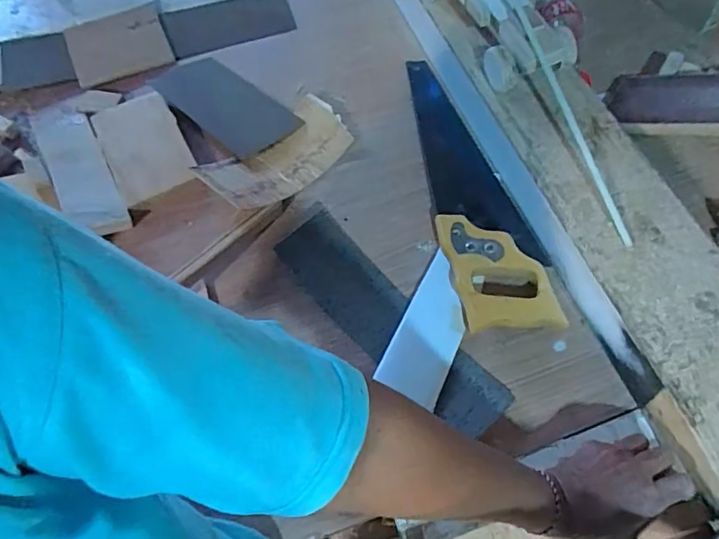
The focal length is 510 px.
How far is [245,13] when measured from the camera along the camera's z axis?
79.2 centimetres

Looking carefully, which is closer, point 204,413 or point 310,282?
point 204,413

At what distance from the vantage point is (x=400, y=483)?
0.278 m

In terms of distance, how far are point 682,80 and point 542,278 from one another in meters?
0.333

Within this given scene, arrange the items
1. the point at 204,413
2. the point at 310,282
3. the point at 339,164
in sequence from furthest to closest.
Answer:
the point at 339,164, the point at 310,282, the point at 204,413

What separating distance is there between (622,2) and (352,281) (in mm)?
619

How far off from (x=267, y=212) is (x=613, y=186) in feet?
1.213

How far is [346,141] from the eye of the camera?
0.646m

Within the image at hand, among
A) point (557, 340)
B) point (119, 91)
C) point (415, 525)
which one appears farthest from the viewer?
point (119, 91)

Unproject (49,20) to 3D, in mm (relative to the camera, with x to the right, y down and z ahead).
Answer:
(-485, -392, 863)

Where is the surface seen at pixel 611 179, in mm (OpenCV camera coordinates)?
(256, -91, 499)

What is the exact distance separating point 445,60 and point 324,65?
0.169 meters

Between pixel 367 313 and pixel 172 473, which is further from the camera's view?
pixel 367 313

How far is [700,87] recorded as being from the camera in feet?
1.857

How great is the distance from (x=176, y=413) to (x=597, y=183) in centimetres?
45.0

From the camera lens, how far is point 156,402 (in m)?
0.176

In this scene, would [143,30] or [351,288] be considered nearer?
[351,288]

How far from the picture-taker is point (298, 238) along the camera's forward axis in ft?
1.849

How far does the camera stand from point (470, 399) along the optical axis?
0.468 meters

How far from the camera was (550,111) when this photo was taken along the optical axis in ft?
1.804

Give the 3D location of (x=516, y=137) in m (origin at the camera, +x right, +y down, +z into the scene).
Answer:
(0.170, -0.142, 0.539)

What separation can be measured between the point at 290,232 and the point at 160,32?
17.13 inches

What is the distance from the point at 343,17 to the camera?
0.791 metres
